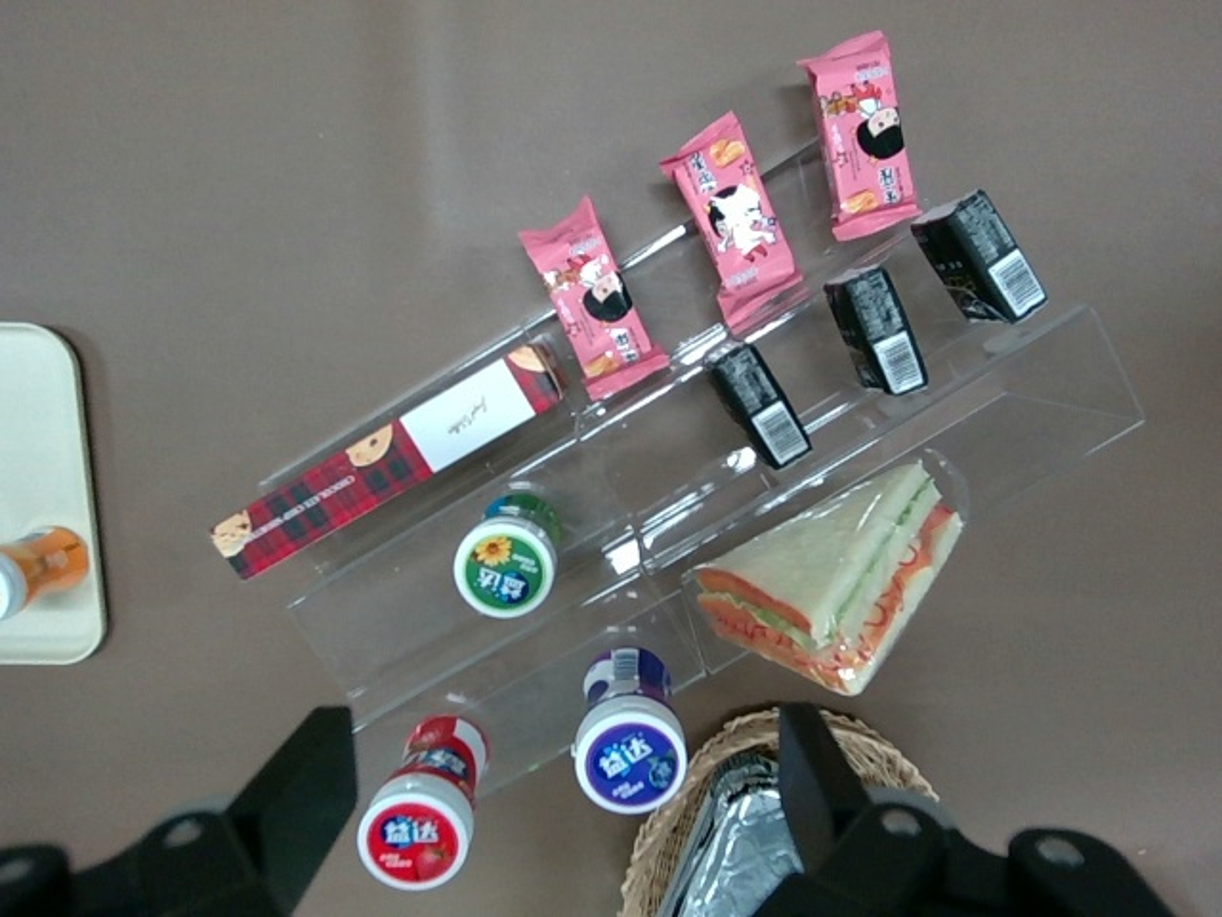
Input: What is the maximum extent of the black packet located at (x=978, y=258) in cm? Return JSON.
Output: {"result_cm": 7.7}
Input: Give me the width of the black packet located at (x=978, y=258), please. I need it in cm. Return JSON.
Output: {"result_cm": 4.5}
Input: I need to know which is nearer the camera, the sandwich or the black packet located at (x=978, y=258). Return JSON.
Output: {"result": "sandwich"}
